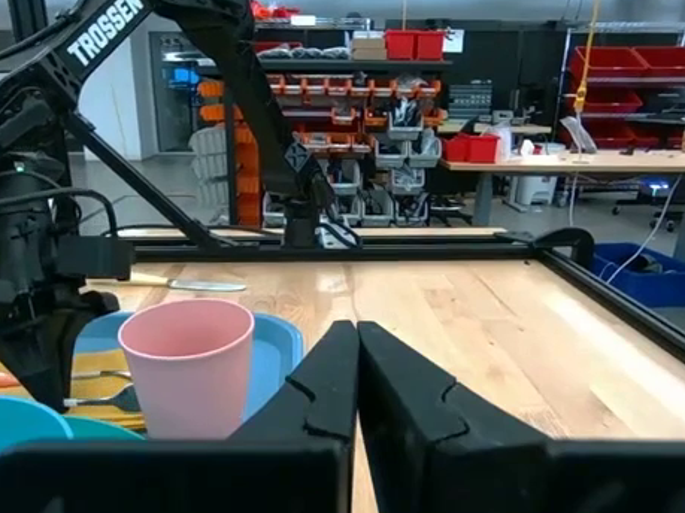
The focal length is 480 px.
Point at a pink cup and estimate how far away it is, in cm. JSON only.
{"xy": [185, 337], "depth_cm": 31.5}
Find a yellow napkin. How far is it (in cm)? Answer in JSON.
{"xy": [96, 388], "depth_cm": 38.6}
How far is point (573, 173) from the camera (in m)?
2.06
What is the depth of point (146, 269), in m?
0.67
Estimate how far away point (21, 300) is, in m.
0.35
